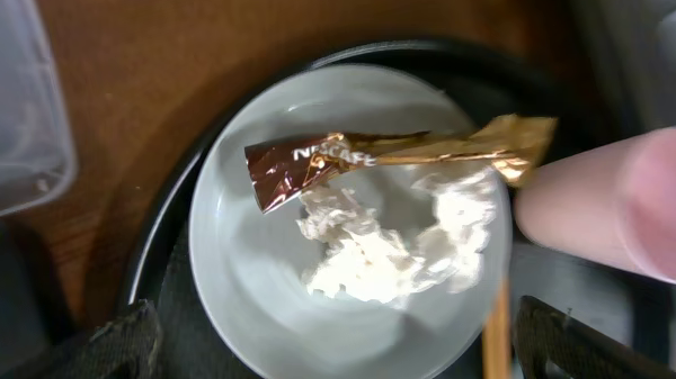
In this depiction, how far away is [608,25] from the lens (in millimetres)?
253

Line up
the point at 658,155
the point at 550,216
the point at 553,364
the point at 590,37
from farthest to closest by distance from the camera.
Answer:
1. the point at 590,37
2. the point at 550,216
3. the point at 658,155
4. the point at 553,364

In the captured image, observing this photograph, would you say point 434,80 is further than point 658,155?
Yes

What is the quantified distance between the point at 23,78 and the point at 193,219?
11.4cm

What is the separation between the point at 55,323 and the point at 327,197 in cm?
14.6

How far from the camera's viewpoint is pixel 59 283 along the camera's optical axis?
0.619ft

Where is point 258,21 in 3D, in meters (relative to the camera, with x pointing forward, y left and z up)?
(0.225, 0.049, 0.104)

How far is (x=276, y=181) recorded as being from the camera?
0.189 m

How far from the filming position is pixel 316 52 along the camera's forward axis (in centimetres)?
23.3

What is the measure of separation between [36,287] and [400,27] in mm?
253

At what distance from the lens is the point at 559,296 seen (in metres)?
0.261

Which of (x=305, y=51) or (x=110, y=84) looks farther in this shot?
(x=305, y=51)

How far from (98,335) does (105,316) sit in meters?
0.148

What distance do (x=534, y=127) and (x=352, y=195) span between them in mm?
108

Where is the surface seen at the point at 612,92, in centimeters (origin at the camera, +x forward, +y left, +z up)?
(26.7, -20.3, 7.2)

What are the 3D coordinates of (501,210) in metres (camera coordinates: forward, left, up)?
(0.235, -0.106, -0.014)

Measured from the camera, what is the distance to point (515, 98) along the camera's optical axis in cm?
26.0

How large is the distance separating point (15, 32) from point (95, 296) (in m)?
0.144

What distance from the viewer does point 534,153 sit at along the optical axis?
7.73 inches

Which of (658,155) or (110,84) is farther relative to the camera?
(110,84)

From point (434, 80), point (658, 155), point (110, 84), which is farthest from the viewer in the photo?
point (434, 80)

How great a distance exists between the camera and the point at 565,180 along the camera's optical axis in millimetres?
216

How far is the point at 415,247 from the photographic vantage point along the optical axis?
224 millimetres
